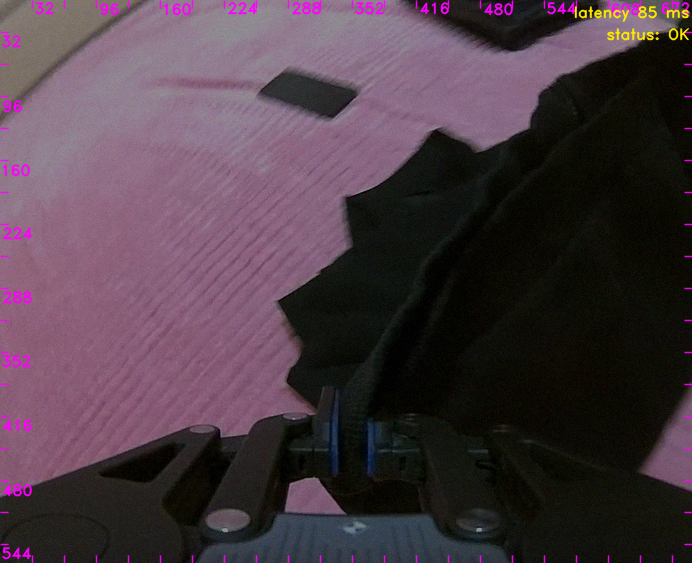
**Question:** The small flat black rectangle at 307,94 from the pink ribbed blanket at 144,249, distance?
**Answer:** Around 33 centimeters

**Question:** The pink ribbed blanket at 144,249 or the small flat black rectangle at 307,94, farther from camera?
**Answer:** The small flat black rectangle

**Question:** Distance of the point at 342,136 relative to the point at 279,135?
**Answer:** Around 9 centimeters

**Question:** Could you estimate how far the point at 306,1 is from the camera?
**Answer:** Around 83 centimeters

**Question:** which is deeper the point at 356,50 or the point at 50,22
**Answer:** The point at 50,22

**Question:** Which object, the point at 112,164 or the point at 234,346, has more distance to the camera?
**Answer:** The point at 112,164

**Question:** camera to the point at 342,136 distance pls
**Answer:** Around 54 centimeters

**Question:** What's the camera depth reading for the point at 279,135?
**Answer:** Around 57 centimeters

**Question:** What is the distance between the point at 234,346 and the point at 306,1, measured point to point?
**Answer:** Around 82 centimeters

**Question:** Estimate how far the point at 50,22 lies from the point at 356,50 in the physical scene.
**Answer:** Around 138 centimeters

